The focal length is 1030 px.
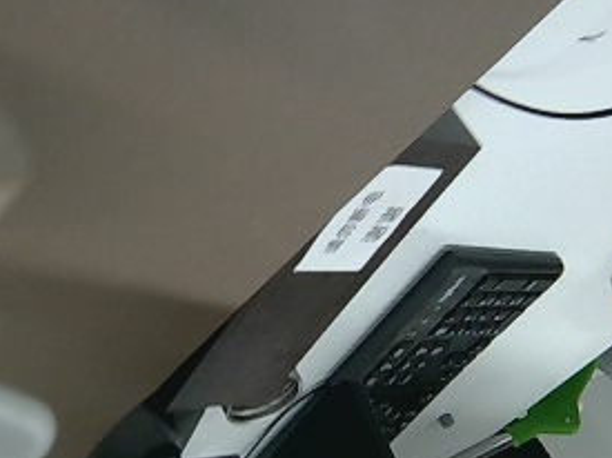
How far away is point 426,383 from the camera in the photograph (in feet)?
2.909

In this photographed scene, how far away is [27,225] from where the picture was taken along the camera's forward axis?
1.205 ft

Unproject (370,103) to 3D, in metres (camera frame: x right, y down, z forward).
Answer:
(0.025, -0.049, 0.403)

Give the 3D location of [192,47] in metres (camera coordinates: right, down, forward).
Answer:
(-0.037, -0.059, 0.337)

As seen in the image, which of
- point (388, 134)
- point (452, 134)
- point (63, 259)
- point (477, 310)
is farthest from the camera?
point (477, 310)

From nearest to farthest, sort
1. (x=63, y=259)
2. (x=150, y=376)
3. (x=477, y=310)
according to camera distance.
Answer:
(x=63, y=259), (x=150, y=376), (x=477, y=310)

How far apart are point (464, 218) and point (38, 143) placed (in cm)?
44.0

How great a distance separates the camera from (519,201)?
74.7 cm

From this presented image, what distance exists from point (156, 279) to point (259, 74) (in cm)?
11.1

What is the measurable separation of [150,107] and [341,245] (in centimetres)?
21.7

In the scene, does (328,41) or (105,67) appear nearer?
(105,67)

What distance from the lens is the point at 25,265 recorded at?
38.4cm

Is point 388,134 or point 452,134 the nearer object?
point 388,134

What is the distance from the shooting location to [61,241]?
15.05 inches

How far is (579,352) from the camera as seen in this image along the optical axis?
105.5 cm

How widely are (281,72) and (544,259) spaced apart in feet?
1.663

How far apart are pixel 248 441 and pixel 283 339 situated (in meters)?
0.262

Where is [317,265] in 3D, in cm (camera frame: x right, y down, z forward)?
(0.6, 2.0, 55.4)

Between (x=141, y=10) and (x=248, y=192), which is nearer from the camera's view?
(x=141, y=10)

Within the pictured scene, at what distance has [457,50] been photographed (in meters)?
0.402

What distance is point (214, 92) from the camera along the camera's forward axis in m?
0.358

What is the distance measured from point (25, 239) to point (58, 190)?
0.027 meters

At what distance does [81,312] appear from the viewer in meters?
0.423
